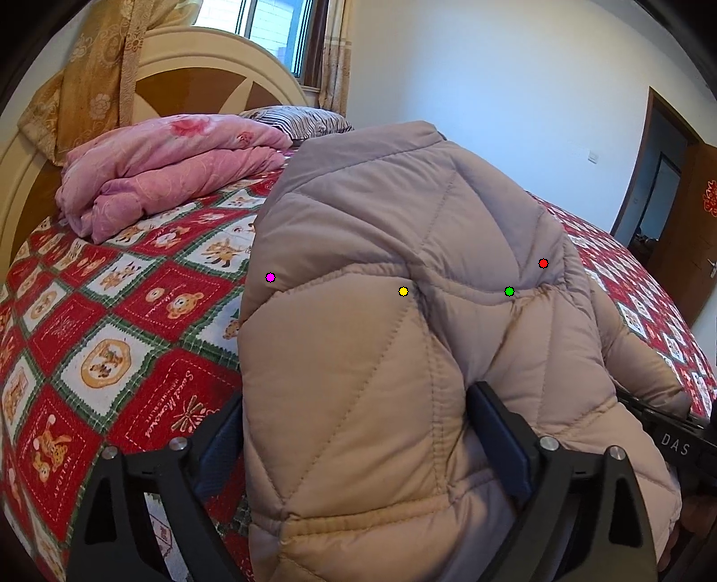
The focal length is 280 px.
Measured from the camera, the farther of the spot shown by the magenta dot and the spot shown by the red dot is the spot shown by the red dot.
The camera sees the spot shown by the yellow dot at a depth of 3.7 inches.
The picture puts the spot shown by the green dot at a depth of 4.4 inches.
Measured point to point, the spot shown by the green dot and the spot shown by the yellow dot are 2.1 inches apart.
